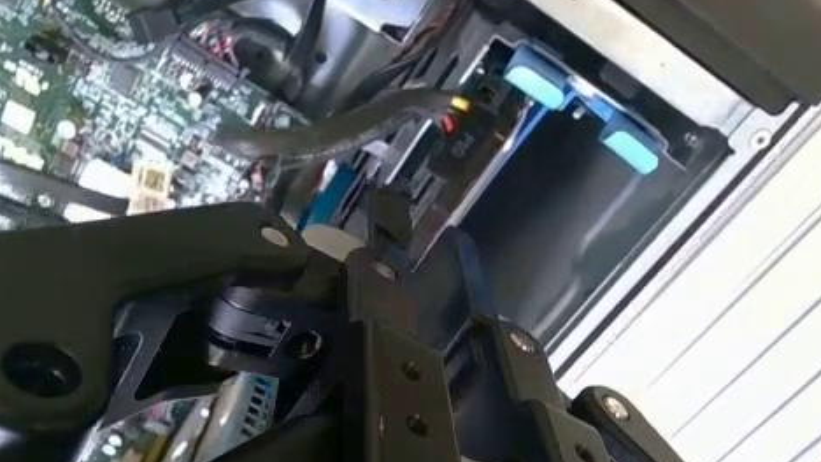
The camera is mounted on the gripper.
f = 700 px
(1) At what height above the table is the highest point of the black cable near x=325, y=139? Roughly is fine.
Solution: 18 cm
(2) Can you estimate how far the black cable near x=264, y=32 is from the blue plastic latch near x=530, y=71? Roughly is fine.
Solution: 16 cm
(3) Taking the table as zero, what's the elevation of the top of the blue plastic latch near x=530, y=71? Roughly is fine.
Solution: 15 cm
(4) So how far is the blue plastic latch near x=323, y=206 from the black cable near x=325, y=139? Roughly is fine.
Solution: 10 cm
